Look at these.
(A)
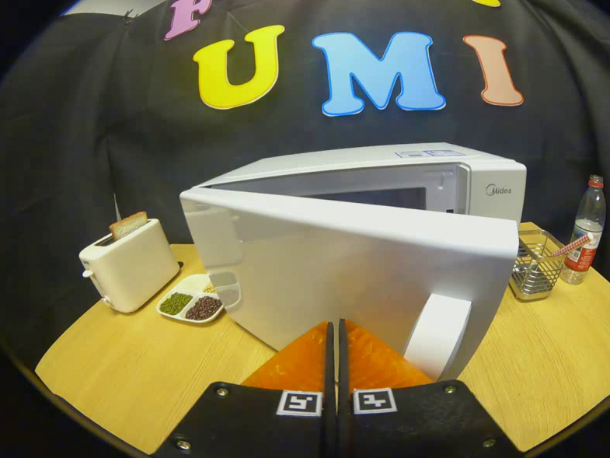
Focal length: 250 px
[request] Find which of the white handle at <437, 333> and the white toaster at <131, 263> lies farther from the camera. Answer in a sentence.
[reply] The farther one is the white toaster.
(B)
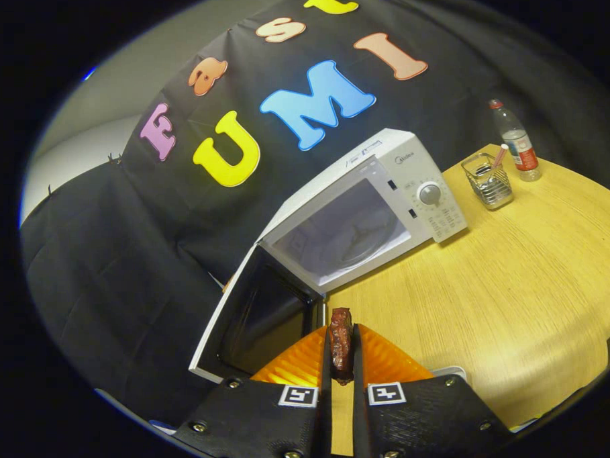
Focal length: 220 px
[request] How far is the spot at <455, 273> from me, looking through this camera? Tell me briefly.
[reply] Roughly 30.0 centimeters from the viewpoint.
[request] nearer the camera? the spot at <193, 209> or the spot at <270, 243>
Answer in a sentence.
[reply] Pretty sure it's the spot at <270, 243>.
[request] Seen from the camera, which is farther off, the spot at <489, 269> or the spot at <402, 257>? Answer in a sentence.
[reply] The spot at <402, 257> is more distant.
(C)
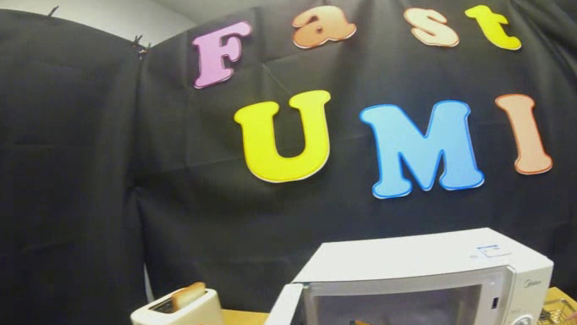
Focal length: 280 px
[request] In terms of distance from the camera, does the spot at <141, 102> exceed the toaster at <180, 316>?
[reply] Yes.
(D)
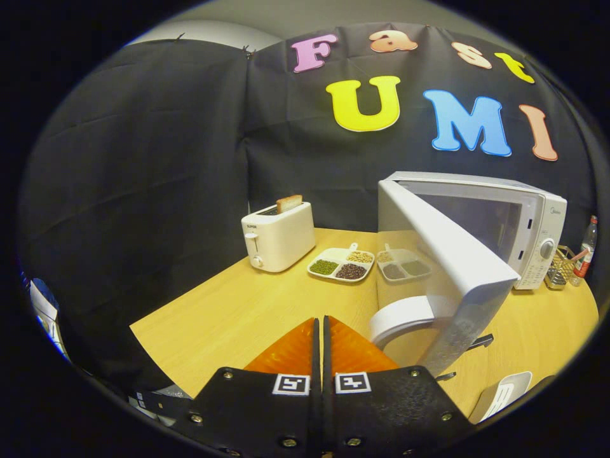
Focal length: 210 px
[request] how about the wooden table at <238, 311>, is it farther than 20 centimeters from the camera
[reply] Yes.
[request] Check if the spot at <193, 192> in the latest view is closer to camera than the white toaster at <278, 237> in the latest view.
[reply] No.
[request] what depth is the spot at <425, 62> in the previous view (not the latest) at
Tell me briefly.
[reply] 77.5 centimeters.
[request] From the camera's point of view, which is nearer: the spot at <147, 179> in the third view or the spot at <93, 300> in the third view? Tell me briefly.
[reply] The spot at <93, 300> in the third view, it seems.
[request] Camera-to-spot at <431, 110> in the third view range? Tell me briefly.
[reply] About 74.9 centimeters.
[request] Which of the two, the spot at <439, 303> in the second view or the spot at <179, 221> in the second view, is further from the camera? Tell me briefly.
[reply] The spot at <179, 221> in the second view, by depth.
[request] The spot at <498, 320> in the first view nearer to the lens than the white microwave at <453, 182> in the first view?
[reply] No.
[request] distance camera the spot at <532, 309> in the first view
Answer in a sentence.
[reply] The camera is 24.5 centimeters from the spot at <532, 309> in the first view.
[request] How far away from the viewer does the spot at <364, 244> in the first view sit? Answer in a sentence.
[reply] I'd say 12.3 centimeters.
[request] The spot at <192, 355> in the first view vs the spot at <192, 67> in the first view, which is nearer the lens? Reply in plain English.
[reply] The spot at <192, 355> in the first view, by the look of it.
